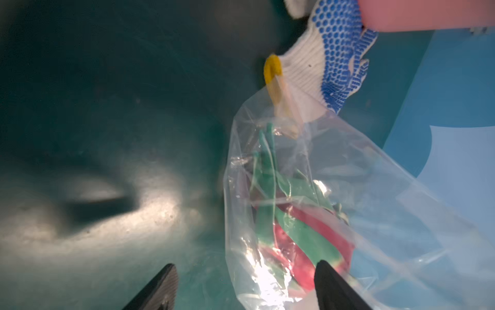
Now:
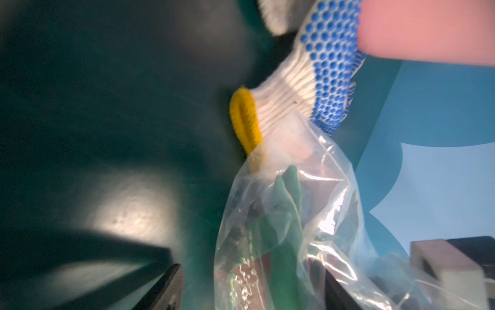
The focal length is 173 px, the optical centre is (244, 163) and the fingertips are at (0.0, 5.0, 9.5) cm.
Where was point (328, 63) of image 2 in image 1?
[332, 34]
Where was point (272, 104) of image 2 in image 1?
[293, 66]
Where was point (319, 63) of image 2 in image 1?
[326, 35]
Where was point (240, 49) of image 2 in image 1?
[272, 30]
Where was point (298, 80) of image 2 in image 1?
[312, 49]
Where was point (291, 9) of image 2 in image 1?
[306, 0]
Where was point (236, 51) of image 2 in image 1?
[269, 31]
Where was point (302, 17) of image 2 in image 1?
[313, 4]
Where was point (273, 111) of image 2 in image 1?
[294, 71]
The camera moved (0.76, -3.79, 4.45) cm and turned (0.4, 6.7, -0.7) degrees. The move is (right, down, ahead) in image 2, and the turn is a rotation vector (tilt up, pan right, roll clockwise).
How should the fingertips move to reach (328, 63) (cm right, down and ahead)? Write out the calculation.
In image 1: (332, 34)
Lens distortion: small, but non-square pixels can throw off triangulation
Depth ~ 8.8 cm
Right of the camera ~ 4.2 cm
Down from the camera ~ -4.8 cm
From the fingertips = (right, down, depth) - fingertips = (4.2, -4.8, 8.8) - (0.0, 5.0, 9.5) = (4.2, -9.8, -0.7) cm
Between the fingers? no
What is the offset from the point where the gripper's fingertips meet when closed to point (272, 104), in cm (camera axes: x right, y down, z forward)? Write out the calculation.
In image 1: (293, 66)
Lens distortion: small, but non-square pixels can throw off triangulation
Depth ~ 9.1 cm
Right of the camera ~ 1.5 cm
Down from the camera ~ -2.9 cm
From the fingertips = (right, down, depth) - fingertips = (1.5, -2.9, 9.1) - (0.0, 5.0, 9.5) = (1.5, -7.9, -0.4) cm
Between the fingers? no
